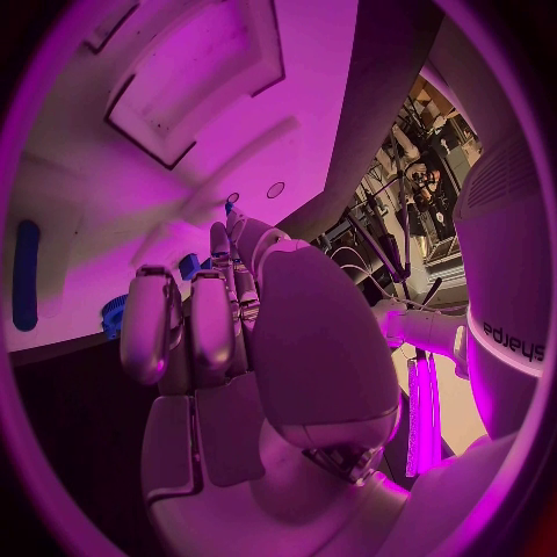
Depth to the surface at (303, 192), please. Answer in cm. 21.0 cm.
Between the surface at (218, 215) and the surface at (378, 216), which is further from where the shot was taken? The surface at (378, 216).
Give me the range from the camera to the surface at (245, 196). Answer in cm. 14.1 cm.
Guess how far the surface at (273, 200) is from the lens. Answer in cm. 17.9 cm.
